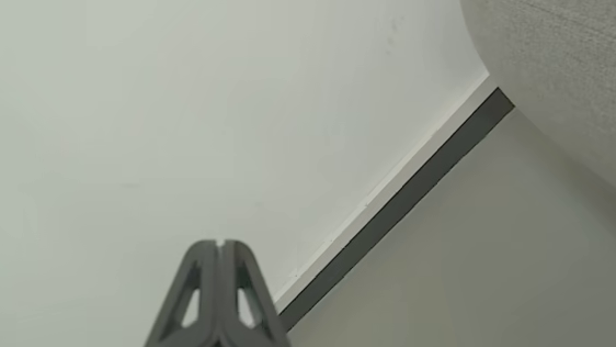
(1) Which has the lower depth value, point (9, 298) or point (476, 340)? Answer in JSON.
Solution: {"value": "point (476, 340)"}
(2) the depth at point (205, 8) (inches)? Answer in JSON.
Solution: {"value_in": 25.3}
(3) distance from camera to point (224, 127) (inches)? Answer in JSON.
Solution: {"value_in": 28.3}
